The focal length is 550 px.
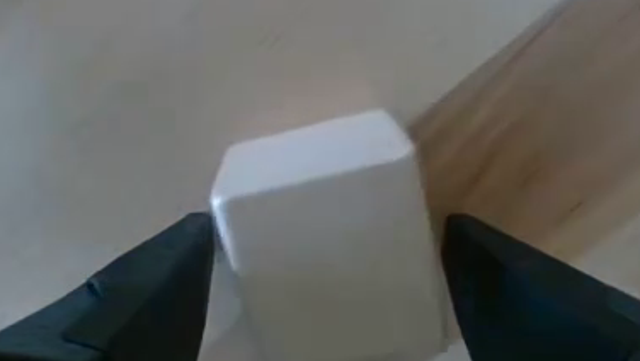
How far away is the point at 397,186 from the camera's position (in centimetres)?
8.8

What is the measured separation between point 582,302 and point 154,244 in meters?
0.062

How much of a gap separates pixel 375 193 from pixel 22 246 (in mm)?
76

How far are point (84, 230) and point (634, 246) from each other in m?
0.113

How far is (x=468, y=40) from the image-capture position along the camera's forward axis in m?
0.102

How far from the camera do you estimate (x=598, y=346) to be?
6.6 centimetres

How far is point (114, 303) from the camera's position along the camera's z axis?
6.9 cm

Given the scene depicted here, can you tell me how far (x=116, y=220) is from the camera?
0.367 ft

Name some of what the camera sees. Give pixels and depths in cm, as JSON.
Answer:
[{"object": "plain tan wooden cube", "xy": [325, 244], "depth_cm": 9.0}]

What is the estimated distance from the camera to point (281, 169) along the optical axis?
9.1cm

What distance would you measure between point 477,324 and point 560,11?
0.058m

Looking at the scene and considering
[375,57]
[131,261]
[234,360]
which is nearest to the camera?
[131,261]

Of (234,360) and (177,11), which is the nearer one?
(177,11)

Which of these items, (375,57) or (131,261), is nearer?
(131,261)

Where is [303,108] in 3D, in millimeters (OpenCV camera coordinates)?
(-3, -14, 105)

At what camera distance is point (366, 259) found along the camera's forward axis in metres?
0.092

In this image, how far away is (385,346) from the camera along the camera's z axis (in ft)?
0.324

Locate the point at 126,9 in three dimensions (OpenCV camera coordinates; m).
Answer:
(-0.036, -0.032, 0.098)
